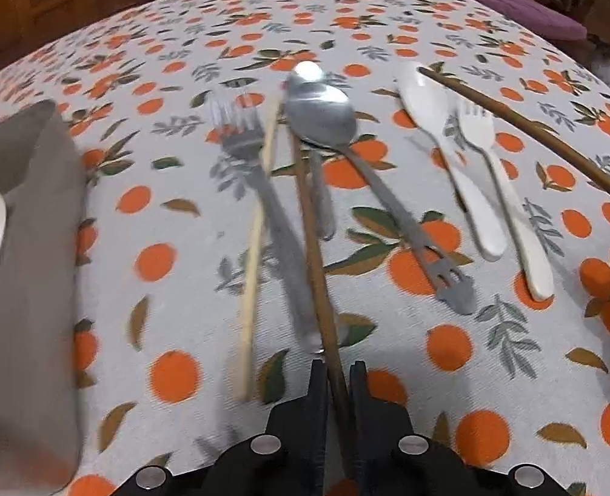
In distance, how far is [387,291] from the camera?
0.149 metres

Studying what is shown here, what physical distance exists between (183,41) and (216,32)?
36 mm

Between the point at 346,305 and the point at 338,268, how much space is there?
1.8cm

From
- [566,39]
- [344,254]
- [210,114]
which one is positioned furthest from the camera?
[566,39]

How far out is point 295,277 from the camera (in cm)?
15.6

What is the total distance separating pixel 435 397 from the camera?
12.1cm

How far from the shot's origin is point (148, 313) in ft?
0.488

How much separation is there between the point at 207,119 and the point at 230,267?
123 mm

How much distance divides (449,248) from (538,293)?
0.151ft

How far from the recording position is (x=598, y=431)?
102mm

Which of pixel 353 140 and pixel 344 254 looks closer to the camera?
pixel 344 254

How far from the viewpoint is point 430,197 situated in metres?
0.180

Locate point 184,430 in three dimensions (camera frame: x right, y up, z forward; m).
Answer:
(-0.045, -0.065, 0.119)

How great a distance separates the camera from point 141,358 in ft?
0.447

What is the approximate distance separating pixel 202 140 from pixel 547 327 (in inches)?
8.39

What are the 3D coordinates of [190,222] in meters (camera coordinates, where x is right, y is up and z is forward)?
(-0.057, 0.013, 0.178)

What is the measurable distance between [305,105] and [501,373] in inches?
6.62

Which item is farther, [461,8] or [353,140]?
[461,8]

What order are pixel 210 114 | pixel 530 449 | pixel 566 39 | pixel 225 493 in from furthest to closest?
pixel 566 39 > pixel 210 114 > pixel 530 449 > pixel 225 493

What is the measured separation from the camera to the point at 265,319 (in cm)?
14.5

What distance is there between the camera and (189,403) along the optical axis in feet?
0.411

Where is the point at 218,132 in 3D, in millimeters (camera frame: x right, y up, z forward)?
(-54, 72, 221)
